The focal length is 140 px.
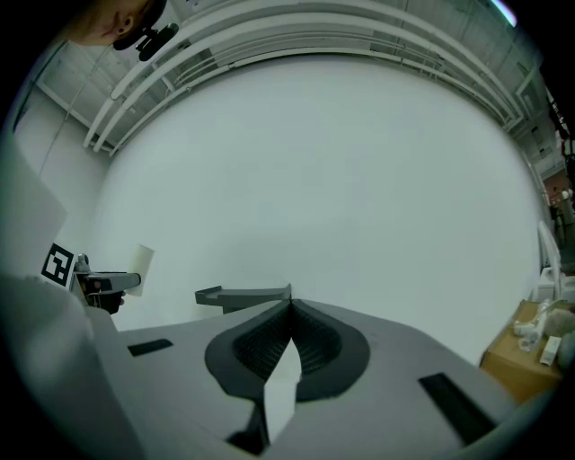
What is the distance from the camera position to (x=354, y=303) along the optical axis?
0.259m

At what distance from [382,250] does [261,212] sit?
30.0cm

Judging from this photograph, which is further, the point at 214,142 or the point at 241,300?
the point at 214,142

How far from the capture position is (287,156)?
0.361 m

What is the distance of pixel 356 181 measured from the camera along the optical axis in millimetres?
318

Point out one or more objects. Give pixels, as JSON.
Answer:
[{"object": "holder", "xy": [243, 296]}, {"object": "tube", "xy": [143, 260]}]

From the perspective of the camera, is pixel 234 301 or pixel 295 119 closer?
pixel 234 301

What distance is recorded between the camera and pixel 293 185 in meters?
0.336

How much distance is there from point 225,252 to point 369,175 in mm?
426

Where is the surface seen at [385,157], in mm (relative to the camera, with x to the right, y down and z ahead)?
(288, -214, 324)

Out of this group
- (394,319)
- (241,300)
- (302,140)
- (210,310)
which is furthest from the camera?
(302,140)

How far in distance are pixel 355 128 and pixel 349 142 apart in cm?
7.7

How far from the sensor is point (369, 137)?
346 millimetres

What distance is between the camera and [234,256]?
31.6 cm

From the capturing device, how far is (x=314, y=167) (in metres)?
0.341

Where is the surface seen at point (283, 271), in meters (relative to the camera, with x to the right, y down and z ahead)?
(-0.011, 0.093, 0.293)

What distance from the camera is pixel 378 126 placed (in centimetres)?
35.4

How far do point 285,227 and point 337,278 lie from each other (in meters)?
0.163
